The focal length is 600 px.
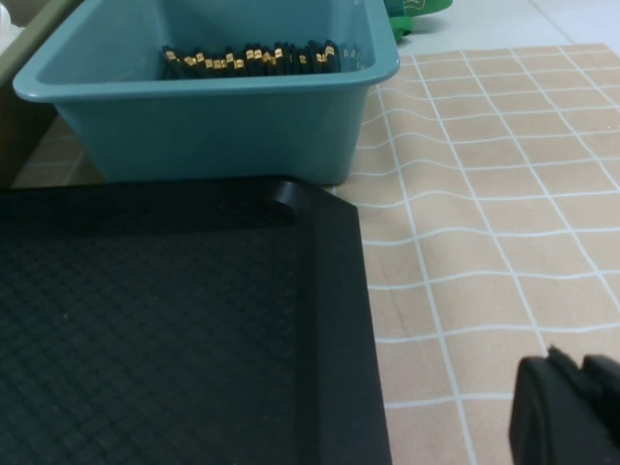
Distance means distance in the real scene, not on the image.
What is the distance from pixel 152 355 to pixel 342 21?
0.355m

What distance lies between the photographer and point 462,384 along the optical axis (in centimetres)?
27.2

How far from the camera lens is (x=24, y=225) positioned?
39.3cm

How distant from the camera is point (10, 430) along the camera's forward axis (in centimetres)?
27.3

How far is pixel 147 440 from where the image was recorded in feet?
0.861

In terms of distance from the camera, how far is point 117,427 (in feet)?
0.885

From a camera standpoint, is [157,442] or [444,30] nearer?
[157,442]

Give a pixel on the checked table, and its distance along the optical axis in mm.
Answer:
[537,225], 353 mm

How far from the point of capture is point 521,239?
0.345m

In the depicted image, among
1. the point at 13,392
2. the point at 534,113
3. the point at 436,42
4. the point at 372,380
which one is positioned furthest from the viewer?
the point at 436,42

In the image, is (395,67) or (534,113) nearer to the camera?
(395,67)

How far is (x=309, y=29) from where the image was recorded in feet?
1.853

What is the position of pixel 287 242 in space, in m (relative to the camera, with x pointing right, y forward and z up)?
(-0.013, 0.361, -0.006)

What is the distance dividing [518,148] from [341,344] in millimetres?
235

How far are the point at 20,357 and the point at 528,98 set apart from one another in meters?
0.396

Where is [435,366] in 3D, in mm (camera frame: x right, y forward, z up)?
(59, 281, -63)

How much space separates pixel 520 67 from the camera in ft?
1.698

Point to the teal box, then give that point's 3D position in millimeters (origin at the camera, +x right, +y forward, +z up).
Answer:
(211, 132), at (-61, 378, 62)

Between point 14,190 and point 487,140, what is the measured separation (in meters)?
0.321
